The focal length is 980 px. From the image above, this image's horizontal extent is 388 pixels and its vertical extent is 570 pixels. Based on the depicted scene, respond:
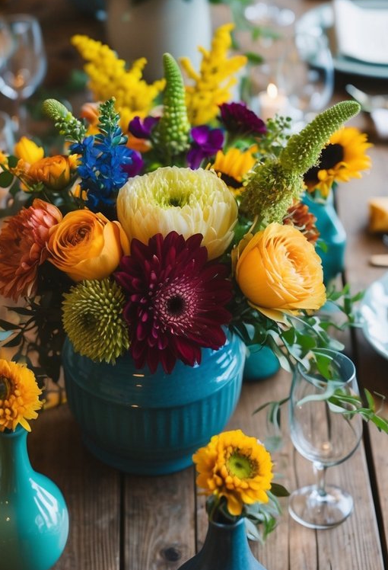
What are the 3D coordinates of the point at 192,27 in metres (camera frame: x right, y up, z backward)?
(0.00, 0.46, -1.72)

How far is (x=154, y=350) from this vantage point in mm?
883

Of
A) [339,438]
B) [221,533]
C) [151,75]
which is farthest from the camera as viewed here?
[151,75]

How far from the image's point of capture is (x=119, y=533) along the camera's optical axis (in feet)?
3.55

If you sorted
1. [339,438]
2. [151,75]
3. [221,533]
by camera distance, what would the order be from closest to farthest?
[221,533]
[339,438]
[151,75]

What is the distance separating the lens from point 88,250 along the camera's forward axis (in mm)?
884

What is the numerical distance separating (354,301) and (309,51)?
0.61 m

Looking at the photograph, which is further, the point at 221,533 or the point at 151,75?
the point at 151,75

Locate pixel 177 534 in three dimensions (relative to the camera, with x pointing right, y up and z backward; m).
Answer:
(-0.02, -0.27, -1.08)

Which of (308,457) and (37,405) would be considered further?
(308,457)

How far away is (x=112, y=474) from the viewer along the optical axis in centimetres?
115

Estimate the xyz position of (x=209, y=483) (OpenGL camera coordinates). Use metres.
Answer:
(0.01, -0.16, -0.80)

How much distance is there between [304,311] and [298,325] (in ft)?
0.11

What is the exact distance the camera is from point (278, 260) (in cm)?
89

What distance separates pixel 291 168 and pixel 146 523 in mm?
442

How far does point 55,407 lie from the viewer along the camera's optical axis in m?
1.23

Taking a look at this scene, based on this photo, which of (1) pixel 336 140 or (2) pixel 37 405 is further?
(1) pixel 336 140

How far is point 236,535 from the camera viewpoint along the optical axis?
2.77 ft

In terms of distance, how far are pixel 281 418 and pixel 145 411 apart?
25cm

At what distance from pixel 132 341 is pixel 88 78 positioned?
93 centimetres

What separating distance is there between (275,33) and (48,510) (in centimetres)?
125

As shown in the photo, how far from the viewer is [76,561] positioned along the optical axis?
1.05 meters

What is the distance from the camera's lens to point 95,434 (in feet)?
3.60
